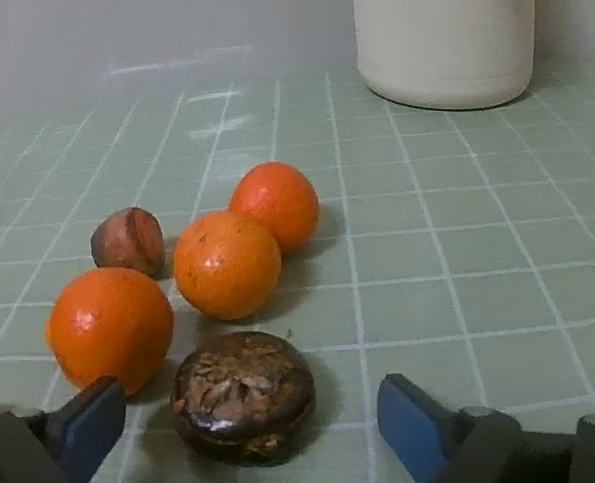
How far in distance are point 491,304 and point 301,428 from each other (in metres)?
0.089

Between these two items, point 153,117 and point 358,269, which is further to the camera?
point 153,117

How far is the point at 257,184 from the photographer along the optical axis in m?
0.218

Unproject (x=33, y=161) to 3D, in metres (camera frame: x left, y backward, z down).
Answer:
(0.184, -0.358, -0.057)

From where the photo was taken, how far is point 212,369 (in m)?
0.151

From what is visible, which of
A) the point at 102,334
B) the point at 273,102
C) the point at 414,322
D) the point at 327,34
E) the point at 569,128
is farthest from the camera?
the point at 327,34

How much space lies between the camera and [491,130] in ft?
1.047

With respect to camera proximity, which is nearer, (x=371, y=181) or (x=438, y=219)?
(x=438, y=219)

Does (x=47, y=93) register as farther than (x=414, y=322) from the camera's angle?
Yes

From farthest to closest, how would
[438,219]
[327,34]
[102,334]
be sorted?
[327,34] > [438,219] > [102,334]

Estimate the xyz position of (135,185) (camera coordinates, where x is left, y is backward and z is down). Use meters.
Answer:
(0.092, -0.307, -0.032)

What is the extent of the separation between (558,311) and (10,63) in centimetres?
50.1

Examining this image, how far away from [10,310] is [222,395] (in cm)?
13.1

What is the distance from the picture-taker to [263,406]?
143mm

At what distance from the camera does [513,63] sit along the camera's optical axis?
1.096 ft

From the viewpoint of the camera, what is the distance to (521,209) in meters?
0.247

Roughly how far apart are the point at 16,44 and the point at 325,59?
290 mm

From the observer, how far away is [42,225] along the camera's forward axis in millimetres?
281

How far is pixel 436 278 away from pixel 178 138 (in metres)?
0.210

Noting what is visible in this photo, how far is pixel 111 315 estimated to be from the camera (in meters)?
0.156

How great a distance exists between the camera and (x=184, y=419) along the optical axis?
146 millimetres

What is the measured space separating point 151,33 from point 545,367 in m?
0.416

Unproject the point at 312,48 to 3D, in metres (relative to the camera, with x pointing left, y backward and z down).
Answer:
(-0.014, -0.453, -0.164)
